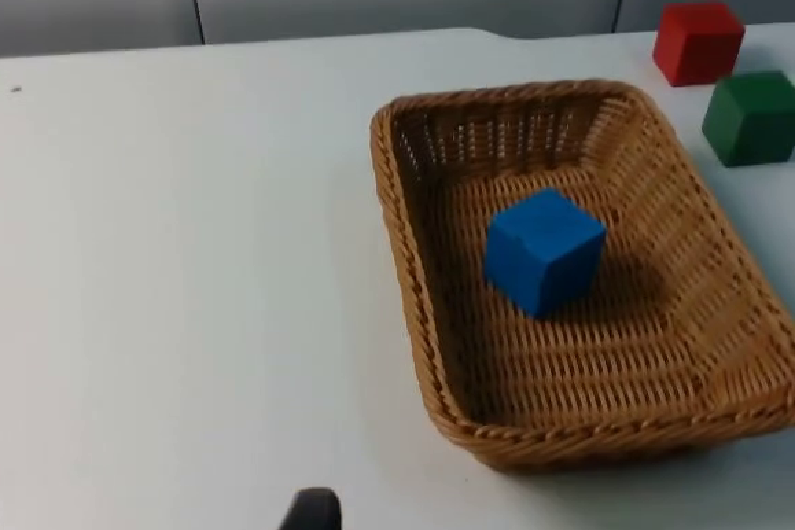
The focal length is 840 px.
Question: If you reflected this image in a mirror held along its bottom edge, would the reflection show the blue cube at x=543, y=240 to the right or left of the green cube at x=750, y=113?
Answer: Left

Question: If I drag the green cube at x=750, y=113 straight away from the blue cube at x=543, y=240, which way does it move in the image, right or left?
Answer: Right

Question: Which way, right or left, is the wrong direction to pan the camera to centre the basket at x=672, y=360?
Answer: Left

